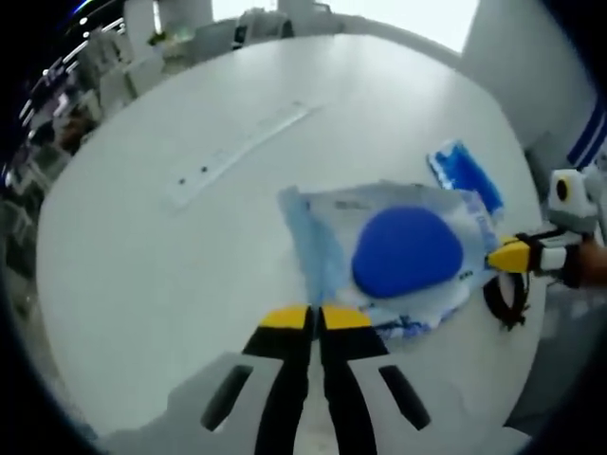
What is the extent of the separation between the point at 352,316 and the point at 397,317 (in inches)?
2.48

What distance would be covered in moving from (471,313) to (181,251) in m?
0.328

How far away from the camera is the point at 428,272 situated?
0.145m

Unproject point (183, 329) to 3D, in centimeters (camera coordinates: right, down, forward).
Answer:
(-11.8, 9.8, 13.9)

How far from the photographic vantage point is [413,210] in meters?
0.165

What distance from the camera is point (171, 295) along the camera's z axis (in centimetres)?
15.2

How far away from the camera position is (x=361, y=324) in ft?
0.292

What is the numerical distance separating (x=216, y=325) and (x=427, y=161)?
0.344 metres

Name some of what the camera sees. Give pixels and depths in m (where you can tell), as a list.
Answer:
- blue tissue pack (465, 171): 0.220 m
- clear plastic packet (327, 247)
- clear ruler (237, 152)
- black ring (503, 303)
- white round table (171, 284): 0.157 m

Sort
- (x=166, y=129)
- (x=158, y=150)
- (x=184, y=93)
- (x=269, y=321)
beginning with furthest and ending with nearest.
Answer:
1. (x=184, y=93)
2. (x=166, y=129)
3. (x=158, y=150)
4. (x=269, y=321)

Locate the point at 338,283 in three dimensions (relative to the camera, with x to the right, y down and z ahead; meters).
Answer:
(0.020, 0.045, 0.145)

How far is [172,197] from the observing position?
20.3 centimetres

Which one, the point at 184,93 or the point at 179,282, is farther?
the point at 184,93

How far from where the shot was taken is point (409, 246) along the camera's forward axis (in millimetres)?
152

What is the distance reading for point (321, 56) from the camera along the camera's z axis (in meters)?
0.501

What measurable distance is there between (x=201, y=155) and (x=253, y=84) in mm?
240

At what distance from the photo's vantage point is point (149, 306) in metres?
0.141

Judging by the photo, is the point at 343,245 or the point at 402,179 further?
the point at 402,179
